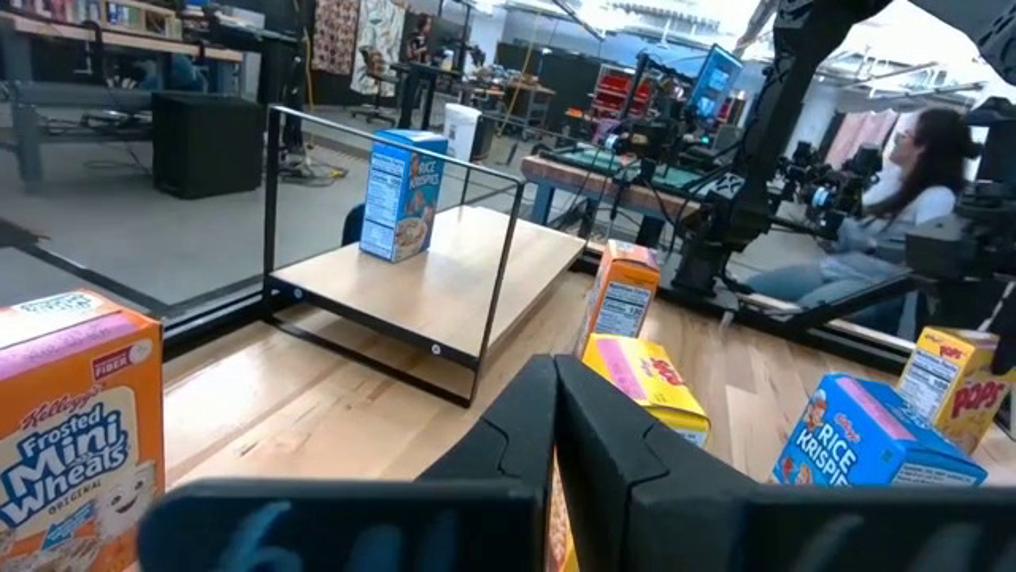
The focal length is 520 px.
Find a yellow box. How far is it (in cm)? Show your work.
Location: (629, 359)
Endpoints: (594, 333), (708, 419)
Span in pixels = sqrt((708 - 594)^2 + (419 - 333)^2) = 143 px
True span ≈ 7.2 cm
Depth = focal length * true span / span in pixels = 520 * 7.2 / 143 = 26.2 cm
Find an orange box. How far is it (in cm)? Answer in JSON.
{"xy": [83, 482], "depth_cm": 19.3}
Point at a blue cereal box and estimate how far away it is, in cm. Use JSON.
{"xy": [862, 442], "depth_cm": 26.0}
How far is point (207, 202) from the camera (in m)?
3.138
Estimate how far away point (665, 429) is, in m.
0.072
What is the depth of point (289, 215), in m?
3.158
